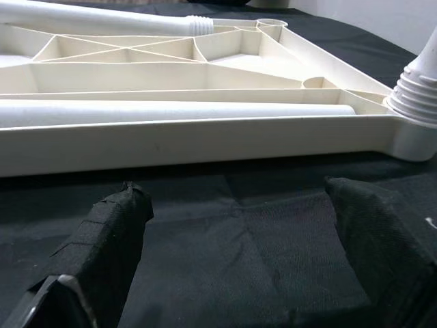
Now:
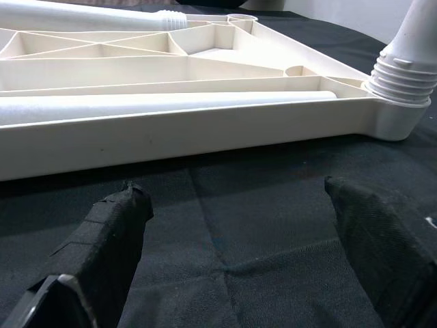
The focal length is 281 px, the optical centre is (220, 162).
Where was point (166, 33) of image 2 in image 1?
[192, 39]
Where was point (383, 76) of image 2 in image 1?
[406, 94]
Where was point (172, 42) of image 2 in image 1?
[195, 47]
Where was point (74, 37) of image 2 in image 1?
[104, 41]
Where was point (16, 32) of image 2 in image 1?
[54, 36]
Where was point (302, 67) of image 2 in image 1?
[322, 78]
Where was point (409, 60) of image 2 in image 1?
[435, 78]
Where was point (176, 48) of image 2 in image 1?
[198, 54]
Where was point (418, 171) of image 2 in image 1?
out of view
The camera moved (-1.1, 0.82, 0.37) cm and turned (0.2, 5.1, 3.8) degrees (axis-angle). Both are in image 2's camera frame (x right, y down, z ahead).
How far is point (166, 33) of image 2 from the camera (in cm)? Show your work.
Same point in image 1: (192, 39)
Lens distortion: small
Without the rotation = (192, 39) rotated by (-0.2, -5.1, -3.8) degrees = (158, 41)
Disparity in x = 158 − 166 = -8 px, too small to triangulate
Estimated depth ≈ 34.5 cm
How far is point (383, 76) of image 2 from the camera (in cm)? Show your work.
Same point in image 1: (406, 94)
Lens distortion: small
Without the rotation = (406, 94) rotated by (-0.2, -5.1, -3.8) degrees = (367, 88)
Disparity in x = 367 − 383 = -16 px
Pixels from centre = 367 − 220 = 147 px
Depth = (focal length × move right − pixels from centre × move ahead) ÷ disparity = (281 × (-1.1) − 147 × 0.37) ÷ (-16) = (-309.1 − 54.39) ÷ (-16) = -363.49 ÷ (-16) = 22.7 cm
